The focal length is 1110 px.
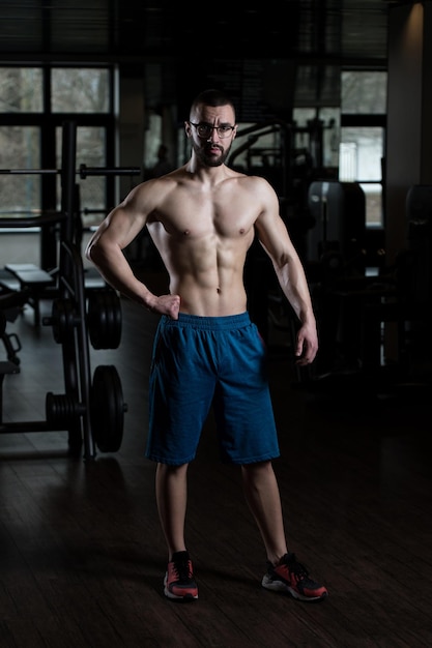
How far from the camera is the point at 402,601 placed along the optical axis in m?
2.97

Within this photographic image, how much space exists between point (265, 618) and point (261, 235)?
1004 millimetres

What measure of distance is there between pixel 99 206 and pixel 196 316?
955 cm

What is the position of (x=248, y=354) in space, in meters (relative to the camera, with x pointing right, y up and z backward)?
(0.09, -0.08, -2.94)

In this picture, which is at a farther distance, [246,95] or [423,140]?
[246,95]

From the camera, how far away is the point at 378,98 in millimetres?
13531

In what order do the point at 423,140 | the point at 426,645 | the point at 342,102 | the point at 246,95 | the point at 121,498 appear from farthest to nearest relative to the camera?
the point at 342,102 > the point at 246,95 > the point at 423,140 > the point at 121,498 > the point at 426,645

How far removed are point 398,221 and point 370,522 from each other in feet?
11.1

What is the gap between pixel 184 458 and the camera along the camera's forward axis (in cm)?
294

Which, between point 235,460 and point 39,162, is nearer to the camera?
point 235,460

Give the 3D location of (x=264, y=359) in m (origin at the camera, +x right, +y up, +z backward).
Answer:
(0.13, -0.10, -3.00)

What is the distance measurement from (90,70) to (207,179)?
977 cm

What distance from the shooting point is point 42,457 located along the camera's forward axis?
464 cm

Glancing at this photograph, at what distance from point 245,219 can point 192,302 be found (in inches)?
10.1

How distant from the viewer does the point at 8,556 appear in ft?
11.1

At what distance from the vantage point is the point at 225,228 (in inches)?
113

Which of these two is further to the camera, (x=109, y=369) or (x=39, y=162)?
(x=39, y=162)

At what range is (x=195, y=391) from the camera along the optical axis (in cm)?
291

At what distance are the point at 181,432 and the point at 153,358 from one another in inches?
8.4

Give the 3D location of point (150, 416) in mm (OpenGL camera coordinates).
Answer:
(-176, -250, -2990)

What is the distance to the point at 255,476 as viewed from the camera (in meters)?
2.98

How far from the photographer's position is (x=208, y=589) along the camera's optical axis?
3.07 metres

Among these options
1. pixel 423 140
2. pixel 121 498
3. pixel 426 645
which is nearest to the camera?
pixel 426 645
